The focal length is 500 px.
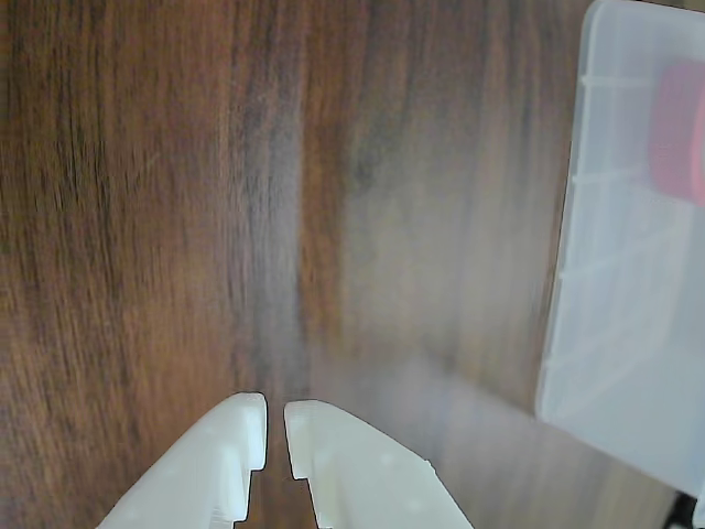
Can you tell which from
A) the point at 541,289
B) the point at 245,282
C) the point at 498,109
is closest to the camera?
the point at 245,282

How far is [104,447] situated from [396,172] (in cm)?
10.9

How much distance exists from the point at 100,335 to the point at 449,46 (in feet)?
0.40

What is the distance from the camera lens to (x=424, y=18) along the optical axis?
12.7 cm

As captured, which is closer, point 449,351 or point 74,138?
point 74,138

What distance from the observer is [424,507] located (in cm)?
7.2

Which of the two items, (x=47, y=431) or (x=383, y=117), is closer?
(x=47, y=431)

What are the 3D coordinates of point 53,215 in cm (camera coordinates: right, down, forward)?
(-5.5, -0.7, 8.3)

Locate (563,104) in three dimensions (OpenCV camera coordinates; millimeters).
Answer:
(96, -63, 194)

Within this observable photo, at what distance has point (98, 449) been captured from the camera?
0.11 metres

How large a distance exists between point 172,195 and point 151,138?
0.044ft

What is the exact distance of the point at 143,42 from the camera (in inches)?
3.26

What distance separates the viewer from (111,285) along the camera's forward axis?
3.80 inches

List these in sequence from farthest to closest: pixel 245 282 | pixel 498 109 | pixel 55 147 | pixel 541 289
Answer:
pixel 541 289, pixel 498 109, pixel 245 282, pixel 55 147

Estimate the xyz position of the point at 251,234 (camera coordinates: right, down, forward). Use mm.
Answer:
(-21, -4, 116)

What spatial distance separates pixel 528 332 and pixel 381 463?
0.561 ft

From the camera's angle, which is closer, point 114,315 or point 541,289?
point 114,315

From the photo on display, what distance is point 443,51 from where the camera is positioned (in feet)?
0.45

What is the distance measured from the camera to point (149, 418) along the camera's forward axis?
0.11 meters

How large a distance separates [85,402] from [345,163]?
8.8cm

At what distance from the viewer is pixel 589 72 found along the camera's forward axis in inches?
7.80

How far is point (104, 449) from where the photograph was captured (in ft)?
0.35

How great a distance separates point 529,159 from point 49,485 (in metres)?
0.20
